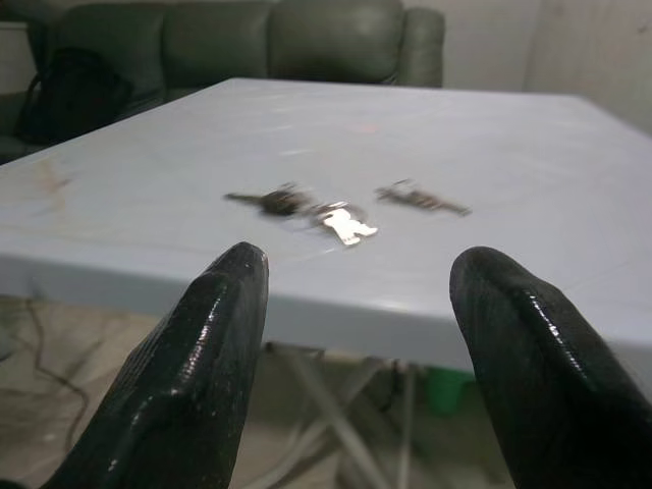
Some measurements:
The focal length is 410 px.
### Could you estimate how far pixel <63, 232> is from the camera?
~31.4 cm

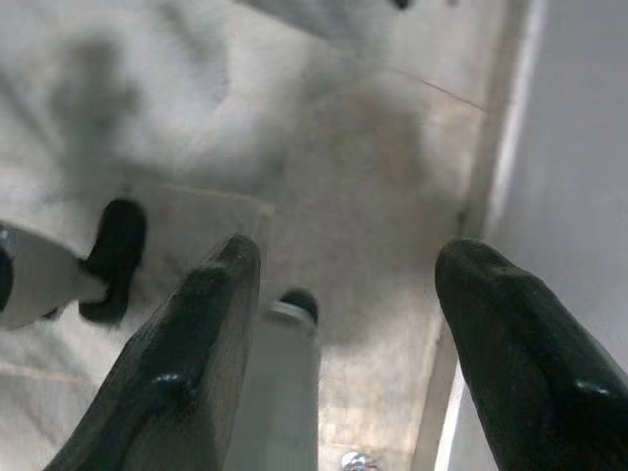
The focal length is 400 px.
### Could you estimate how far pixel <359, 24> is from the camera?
~61.9 cm

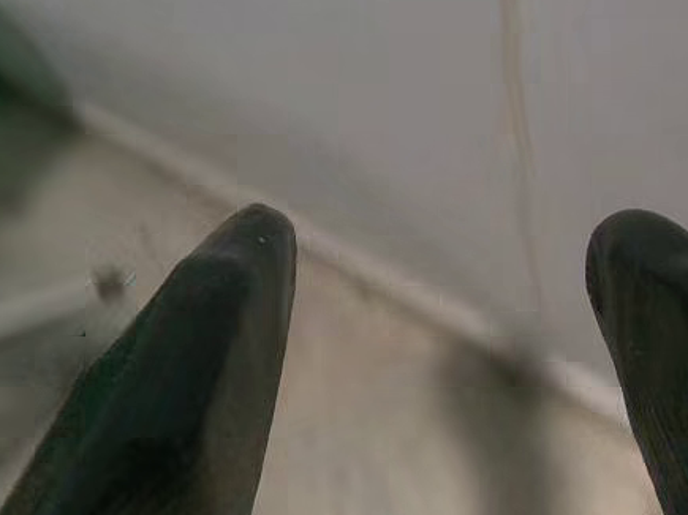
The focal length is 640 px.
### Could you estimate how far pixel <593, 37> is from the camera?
~21.9 cm

